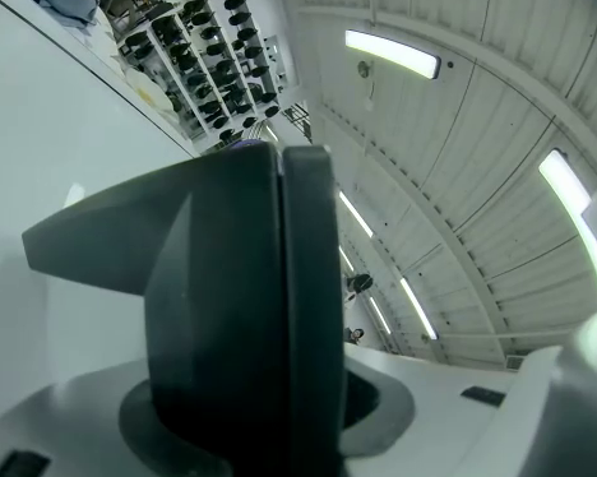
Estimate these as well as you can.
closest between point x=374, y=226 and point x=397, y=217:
Point x=397, y=217
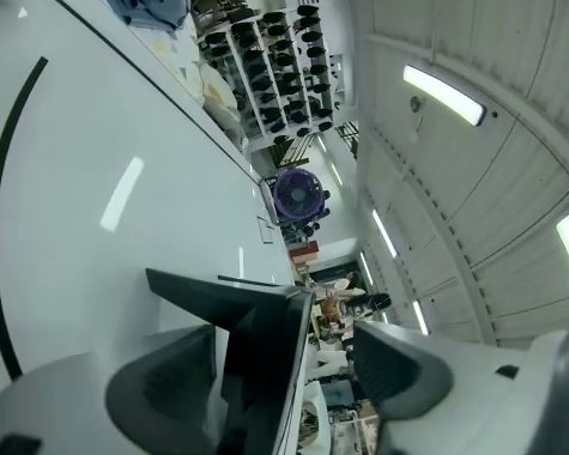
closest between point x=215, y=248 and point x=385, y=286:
Point x=215, y=248
